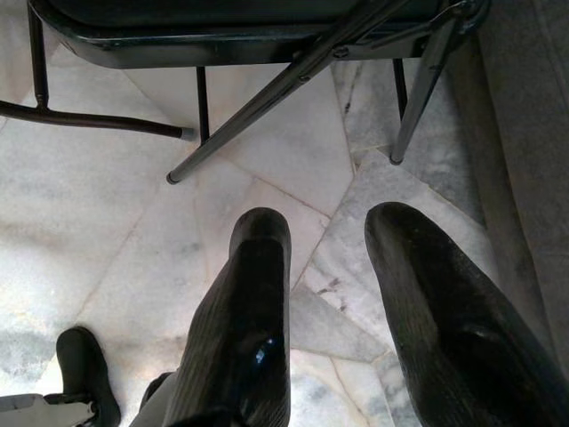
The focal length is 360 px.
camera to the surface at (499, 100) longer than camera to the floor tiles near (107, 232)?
no

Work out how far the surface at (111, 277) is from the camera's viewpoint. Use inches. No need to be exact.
26 in

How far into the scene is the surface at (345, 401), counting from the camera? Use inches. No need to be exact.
26 in

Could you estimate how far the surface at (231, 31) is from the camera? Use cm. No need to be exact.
29 cm

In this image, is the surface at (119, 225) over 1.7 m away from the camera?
no

